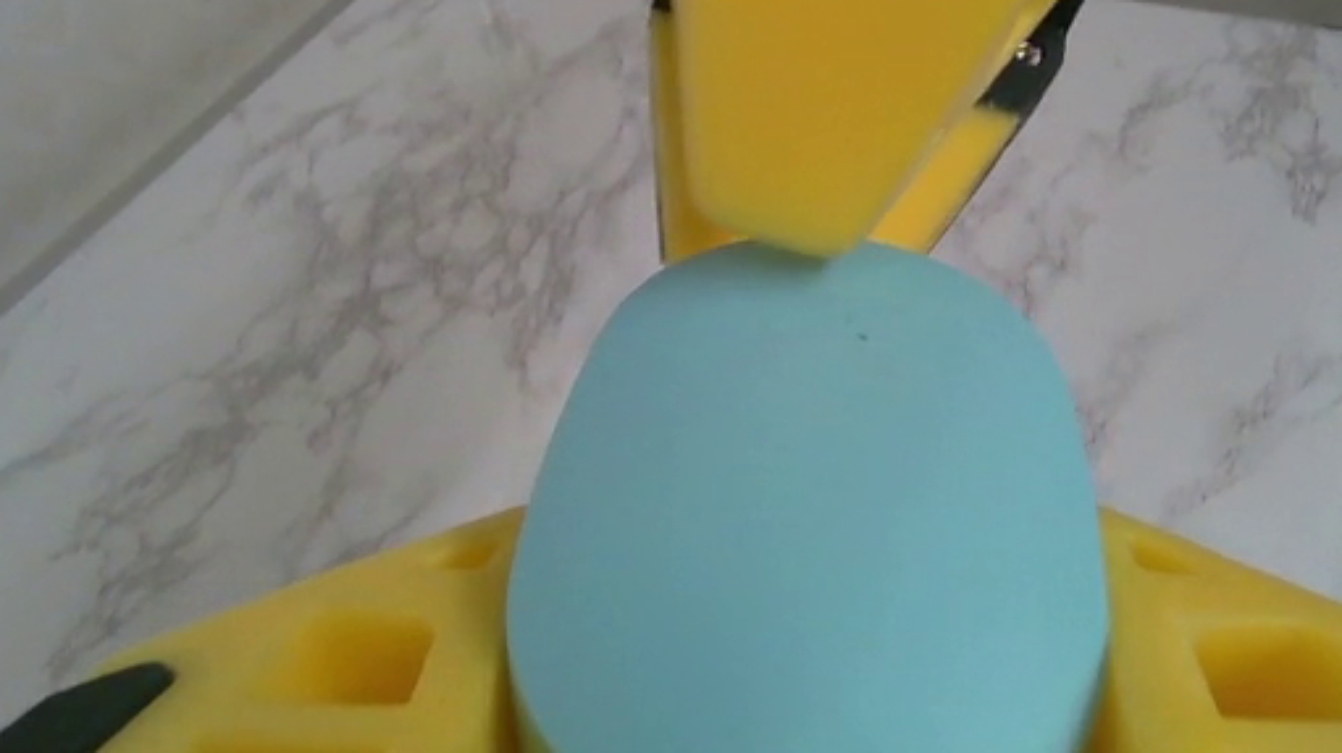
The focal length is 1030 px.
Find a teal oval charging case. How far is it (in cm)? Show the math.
Pixel: (810, 570)
Endpoints: (516, 565), (1101, 565)
Size in the image = 1101 - 516 = 585 px
Physical size ~ 3.8 cm
Depth = focal length * physical size / size in the image = 1030 * 3.8 / 585 = 6.7 cm
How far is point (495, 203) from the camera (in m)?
0.541
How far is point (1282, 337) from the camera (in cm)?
45.7
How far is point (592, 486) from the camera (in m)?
0.068
